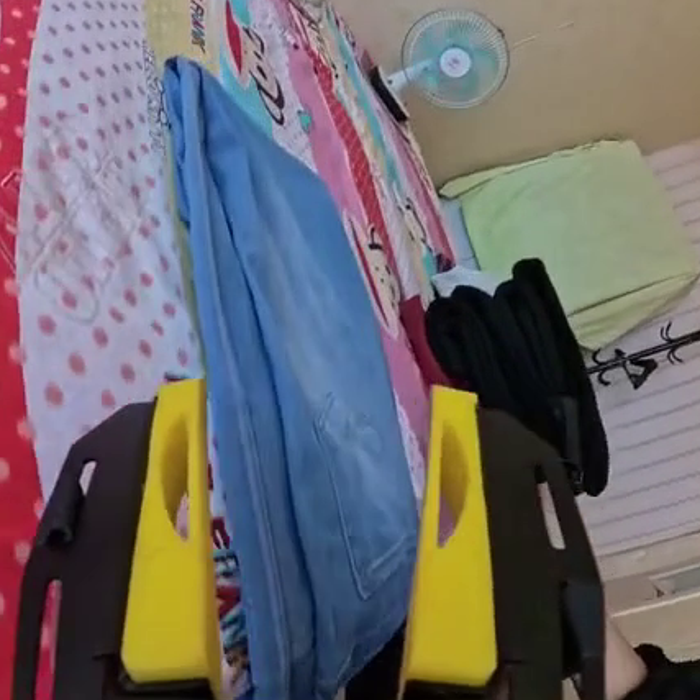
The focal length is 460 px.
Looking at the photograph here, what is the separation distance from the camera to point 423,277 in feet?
3.090

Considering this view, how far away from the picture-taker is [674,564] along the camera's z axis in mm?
1877

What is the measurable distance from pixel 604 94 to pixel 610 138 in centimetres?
36.8

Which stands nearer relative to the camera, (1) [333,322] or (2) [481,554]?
(2) [481,554]

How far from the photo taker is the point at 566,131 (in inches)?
82.69

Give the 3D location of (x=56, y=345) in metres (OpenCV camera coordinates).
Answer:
(-0.123, -0.004, 0.172)

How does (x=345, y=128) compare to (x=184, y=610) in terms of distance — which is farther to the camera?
(x=345, y=128)

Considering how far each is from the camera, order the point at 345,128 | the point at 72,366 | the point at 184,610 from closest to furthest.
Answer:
1. the point at 184,610
2. the point at 72,366
3. the point at 345,128

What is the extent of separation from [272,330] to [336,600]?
0.170 meters

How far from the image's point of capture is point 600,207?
209.5 centimetres

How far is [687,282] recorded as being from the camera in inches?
76.53

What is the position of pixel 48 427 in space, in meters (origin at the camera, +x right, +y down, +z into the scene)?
(-0.117, 0.028, 0.154)

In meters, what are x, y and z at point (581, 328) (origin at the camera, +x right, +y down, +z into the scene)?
(1.115, -0.119, 2.093)

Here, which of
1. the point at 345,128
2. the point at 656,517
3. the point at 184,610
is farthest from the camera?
the point at 656,517

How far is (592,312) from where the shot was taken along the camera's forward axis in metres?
2.065

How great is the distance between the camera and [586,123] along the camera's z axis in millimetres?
2058

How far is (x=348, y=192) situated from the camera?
0.683 metres

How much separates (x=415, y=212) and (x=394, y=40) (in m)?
0.853

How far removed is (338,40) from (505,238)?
1342 mm

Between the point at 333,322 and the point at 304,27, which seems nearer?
the point at 333,322

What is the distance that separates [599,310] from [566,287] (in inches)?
7.84

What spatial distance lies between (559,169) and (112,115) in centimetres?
242.9

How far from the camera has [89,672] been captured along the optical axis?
5.1cm
